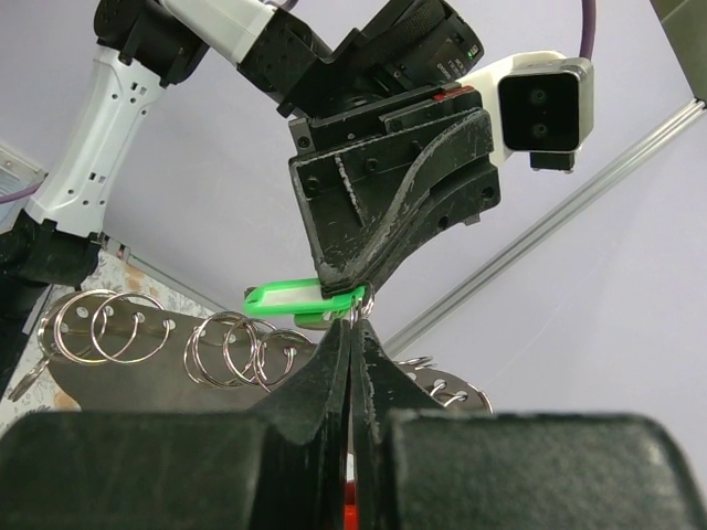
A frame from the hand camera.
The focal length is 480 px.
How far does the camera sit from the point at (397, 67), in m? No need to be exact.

Roughly 0.30 meters.

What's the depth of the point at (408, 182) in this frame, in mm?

I'd say 207 millimeters.

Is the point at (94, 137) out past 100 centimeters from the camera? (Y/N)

N

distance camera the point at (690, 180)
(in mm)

892 millimeters from the camera.

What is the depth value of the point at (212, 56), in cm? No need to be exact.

Depth: 74 centimeters.

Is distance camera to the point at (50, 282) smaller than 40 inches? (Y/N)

Y

